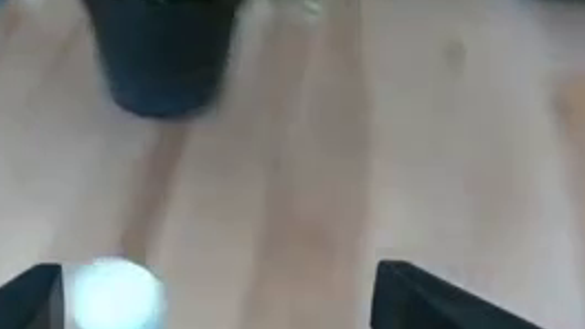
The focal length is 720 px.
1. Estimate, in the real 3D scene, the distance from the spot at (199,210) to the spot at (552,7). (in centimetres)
around 27.3 cm
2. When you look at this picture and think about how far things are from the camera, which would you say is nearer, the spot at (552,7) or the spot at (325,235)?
the spot at (325,235)
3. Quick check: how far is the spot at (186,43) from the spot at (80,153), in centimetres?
around 7.6 cm
